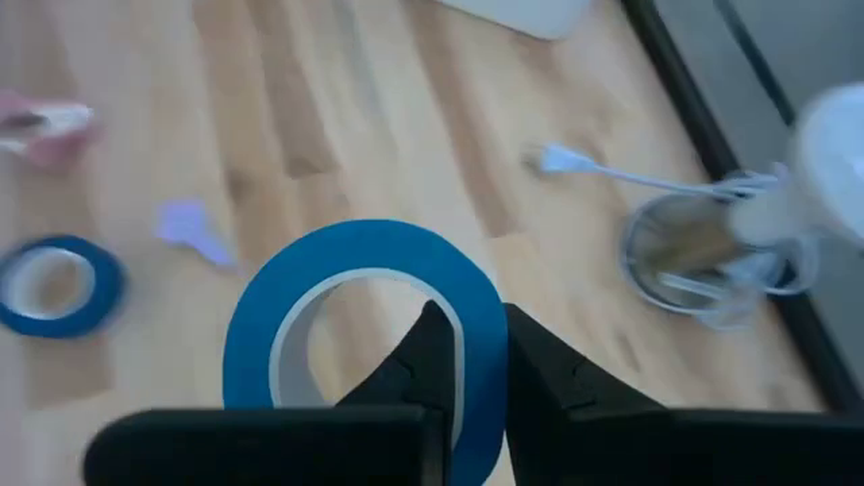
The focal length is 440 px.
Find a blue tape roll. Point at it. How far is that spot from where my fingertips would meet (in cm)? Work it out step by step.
Where the fingertips would meet: at (475, 320), depth ≈ 10.9 cm
Blue tape roll: at (24, 263), depth ≈ 26.3 cm
Ahead = object depth − fingertip depth = 26.3 − 10.9 = 15.4 cm
Right of the fingertips ≈ -25.6 cm
Down from the fingertips ≈ -0.7 cm
Distance = √(ahead² + right² + down²) = √(15.4² + (-25.6)² + (-0.7)²) = 29.9 cm
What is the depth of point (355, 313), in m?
0.311
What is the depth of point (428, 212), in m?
0.343
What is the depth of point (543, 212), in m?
0.359
